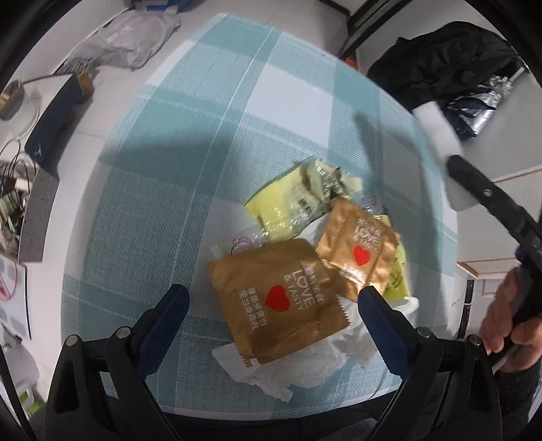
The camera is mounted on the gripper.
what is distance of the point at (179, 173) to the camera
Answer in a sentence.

That's 119 mm.

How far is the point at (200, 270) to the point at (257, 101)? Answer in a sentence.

It comes to 130 mm.

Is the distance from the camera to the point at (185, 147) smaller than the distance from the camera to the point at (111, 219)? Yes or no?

No

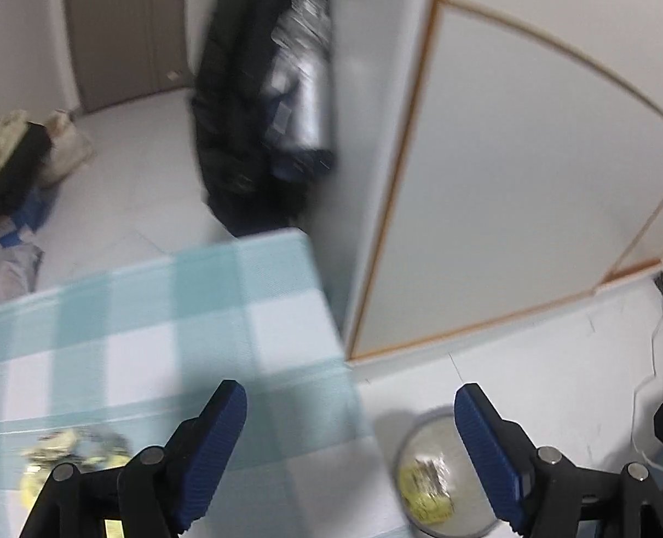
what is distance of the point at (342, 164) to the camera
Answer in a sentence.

That's 377 mm.

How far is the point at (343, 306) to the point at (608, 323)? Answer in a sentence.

It comes to 992 mm.

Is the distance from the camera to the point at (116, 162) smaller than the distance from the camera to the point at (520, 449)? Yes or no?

No

